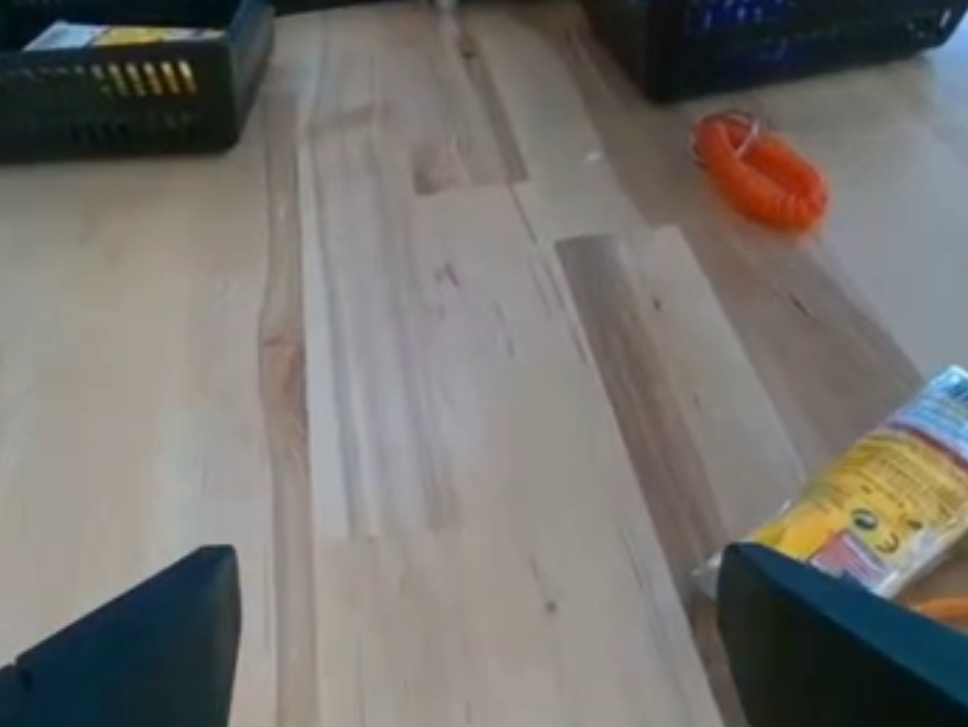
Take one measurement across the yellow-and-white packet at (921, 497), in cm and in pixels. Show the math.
Physical size ≈ 3.1 cm
Endpoints: (868, 433), (955, 539)
Size in the image = √((955 - 868)² + (539 - 433)²) = 137 px
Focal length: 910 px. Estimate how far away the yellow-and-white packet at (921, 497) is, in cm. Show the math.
Distance = focal length × physical size / size in the image = 910 × 3.1 / 137 = 20.6 cm
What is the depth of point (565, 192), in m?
0.336
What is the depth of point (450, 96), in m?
0.393
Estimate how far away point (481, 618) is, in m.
0.221
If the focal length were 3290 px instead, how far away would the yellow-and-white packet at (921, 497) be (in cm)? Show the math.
Distance = focal length × physical size / size in the image = 3290 × 3.1 / 137 = 74.4 cm
